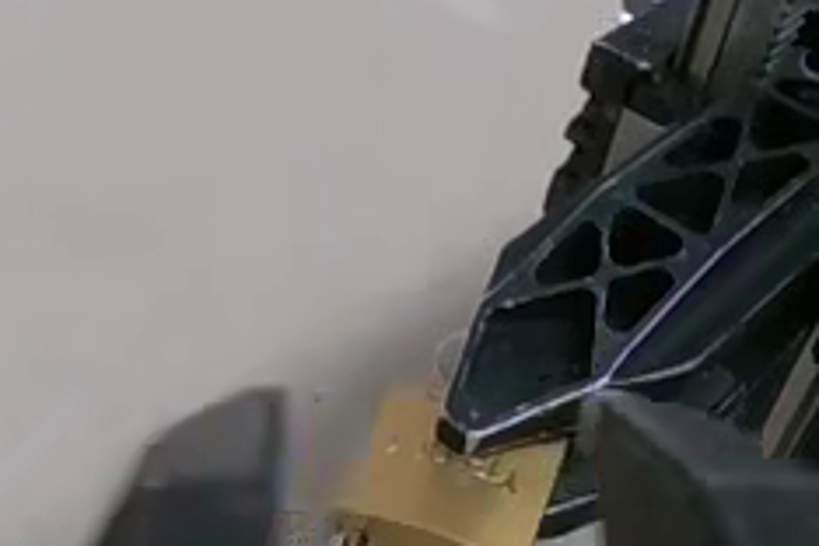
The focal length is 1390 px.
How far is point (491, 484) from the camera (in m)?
0.158
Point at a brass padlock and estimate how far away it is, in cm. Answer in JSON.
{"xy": [442, 519], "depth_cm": 15.4}
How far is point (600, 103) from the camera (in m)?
0.210
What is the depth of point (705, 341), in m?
0.175
